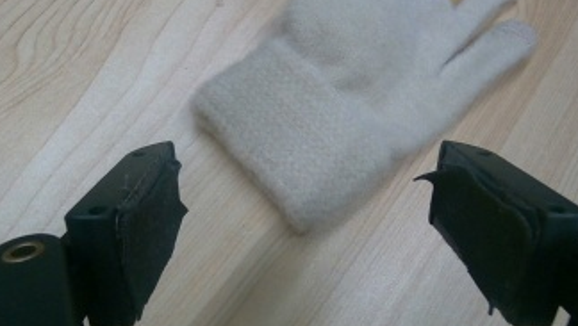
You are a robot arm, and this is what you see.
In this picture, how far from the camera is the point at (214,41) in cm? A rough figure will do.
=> 19 cm
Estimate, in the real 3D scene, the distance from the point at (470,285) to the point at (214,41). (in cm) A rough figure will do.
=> 16 cm
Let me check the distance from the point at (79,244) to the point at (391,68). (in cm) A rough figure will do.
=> 16 cm
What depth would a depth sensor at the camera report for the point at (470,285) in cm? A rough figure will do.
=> 16 cm
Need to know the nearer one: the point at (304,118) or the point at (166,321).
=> the point at (166,321)
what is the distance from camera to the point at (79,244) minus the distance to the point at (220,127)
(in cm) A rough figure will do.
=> -10 cm
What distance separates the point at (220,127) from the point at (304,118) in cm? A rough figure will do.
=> 4 cm
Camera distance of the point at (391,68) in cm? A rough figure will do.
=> 19 cm
